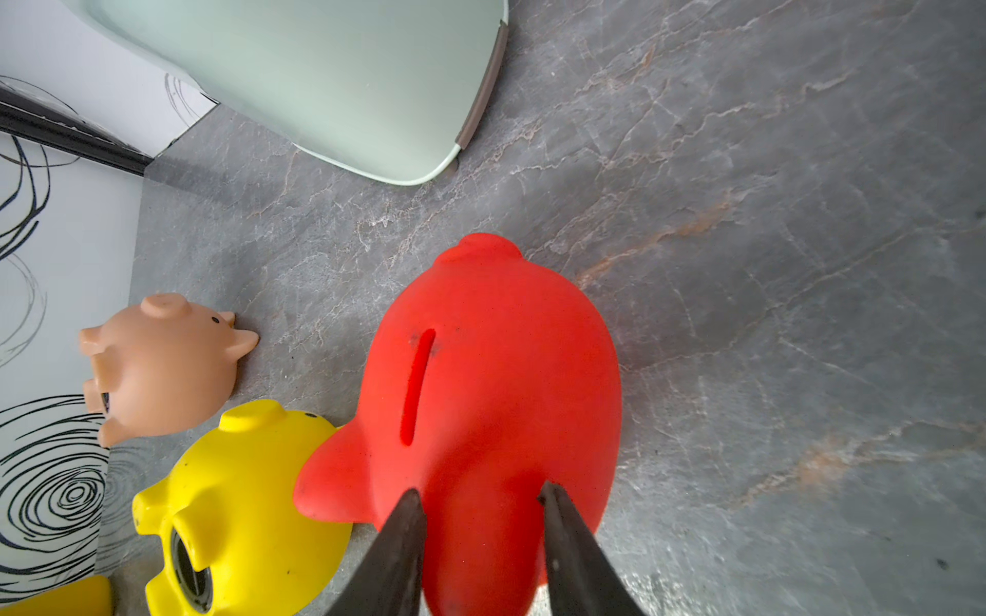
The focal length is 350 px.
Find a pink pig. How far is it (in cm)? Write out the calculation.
Location: (166, 351)
Edges: (156, 295), (184, 429)
Size in the image = √((184 - 156)² + (429 - 295)²) = 137 px
Real size ≈ 11.5 cm
Distance from the camera = focal length × real size / size in the image = 350 × 11.5 / 137 = 29.4 cm
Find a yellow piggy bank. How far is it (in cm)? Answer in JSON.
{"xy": [251, 559], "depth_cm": 17.2}
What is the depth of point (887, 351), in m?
0.12
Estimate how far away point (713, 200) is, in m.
0.16
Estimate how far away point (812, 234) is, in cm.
13.8
